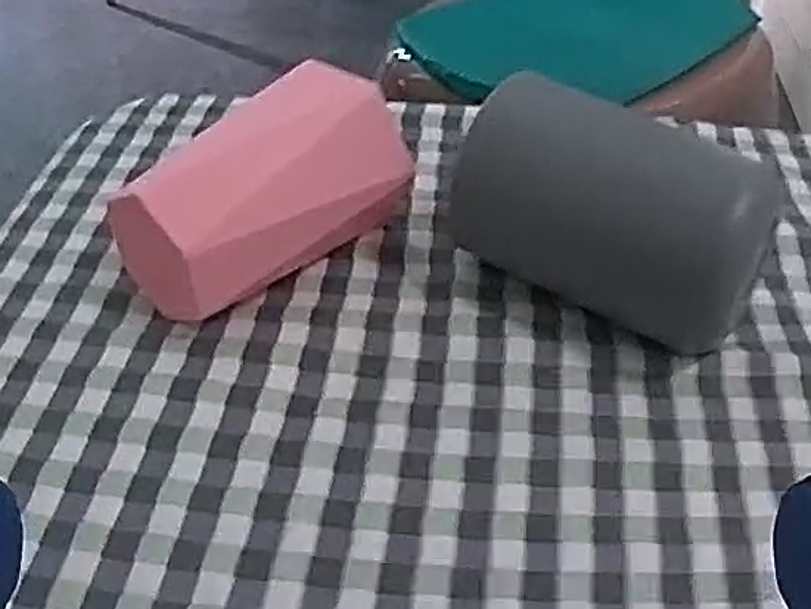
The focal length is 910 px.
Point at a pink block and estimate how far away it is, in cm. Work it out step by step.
Position in the image: (305, 165)
Opposite edges: (133, 280), (390, 111)
Span in pixels = √((390 − 133)² + (280 − 111)²) = 308 px
Physical span ≈ 10.9 cm
Distance from the camera = focal length × physical span / span in pixels = 910 × 10.9 / 308 = 32.2 cm
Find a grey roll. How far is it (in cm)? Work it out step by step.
Position in the image: (651, 226)
Opposite edges: (462, 143), (758, 274)
Span in pixels = √((758 − 462)² + (274 − 143)²) = 324 px
Physical span ≈ 10.9 cm
Distance from the camera = focal length × physical span / span in pixels = 910 × 10.9 / 324 = 30.6 cm
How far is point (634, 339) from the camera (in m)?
0.31
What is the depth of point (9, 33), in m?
1.83
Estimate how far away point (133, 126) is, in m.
0.43
